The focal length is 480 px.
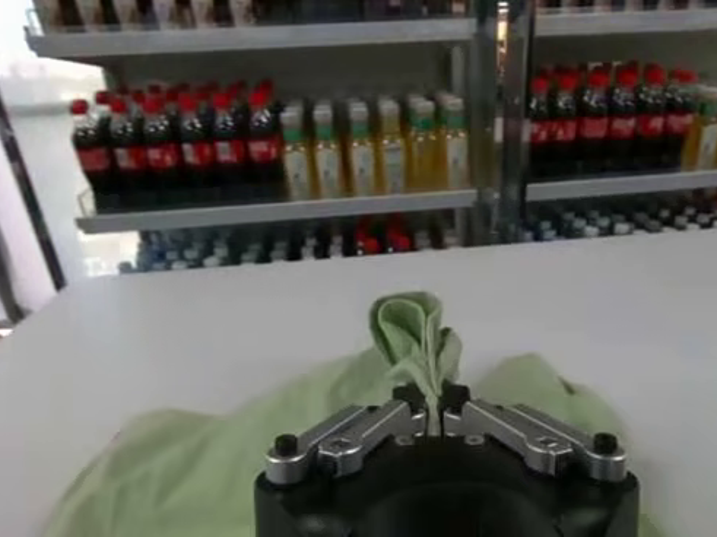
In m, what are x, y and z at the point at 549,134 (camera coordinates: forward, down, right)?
(1.080, -0.308, 0.442)

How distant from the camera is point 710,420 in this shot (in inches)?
11.83

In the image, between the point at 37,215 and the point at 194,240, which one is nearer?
the point at 37,215

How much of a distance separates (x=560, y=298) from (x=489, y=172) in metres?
0.596

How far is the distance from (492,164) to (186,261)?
0.769 metres

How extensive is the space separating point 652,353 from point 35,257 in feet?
6.843

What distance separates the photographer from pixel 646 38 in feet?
4.288

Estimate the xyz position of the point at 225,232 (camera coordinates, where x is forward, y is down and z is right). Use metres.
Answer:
(1.335, -0.096, -0.355)

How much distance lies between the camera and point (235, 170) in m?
1.087

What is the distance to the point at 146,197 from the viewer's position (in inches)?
43.92

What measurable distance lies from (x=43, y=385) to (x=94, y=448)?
10.5 centimetres

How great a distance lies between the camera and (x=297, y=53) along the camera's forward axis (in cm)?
129.9

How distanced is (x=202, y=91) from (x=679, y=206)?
51.82 inches

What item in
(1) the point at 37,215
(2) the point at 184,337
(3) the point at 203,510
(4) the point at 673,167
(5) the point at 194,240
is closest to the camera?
(3) the point at 203,510

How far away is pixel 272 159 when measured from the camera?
1.082m

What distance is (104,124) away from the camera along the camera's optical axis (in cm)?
106.4

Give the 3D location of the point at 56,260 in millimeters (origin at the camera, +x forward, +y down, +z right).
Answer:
(1050, -16, -624)

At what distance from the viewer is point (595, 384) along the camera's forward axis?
0.346m

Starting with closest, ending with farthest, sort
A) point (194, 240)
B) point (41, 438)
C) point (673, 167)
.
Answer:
point (41, 438) → point (673, 167) → point (194, 240)

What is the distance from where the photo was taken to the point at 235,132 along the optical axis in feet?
3.475

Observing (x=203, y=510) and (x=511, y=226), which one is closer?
(x=203, y=510)

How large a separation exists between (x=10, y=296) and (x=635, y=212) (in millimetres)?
2227

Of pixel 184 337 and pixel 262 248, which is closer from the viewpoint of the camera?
pixel 184 337
